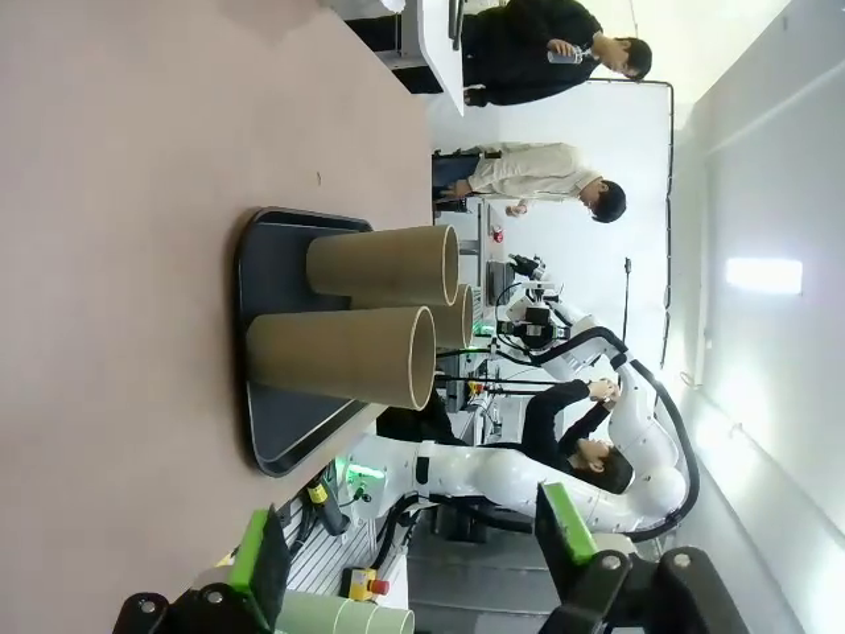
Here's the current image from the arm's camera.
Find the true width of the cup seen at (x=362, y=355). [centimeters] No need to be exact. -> Around 7 centimeters, I'd say.
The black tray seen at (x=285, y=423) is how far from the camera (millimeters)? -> The depth is 478 millimeters.
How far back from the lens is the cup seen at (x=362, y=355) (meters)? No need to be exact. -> It's roughly 0.37 meters from the lens.
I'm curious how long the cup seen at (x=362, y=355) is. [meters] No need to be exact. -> I make the cup seen at (x=362, y=355) about 0.17 meters.
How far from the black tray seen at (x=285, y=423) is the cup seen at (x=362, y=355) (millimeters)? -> My estimate is 164 millimeters.
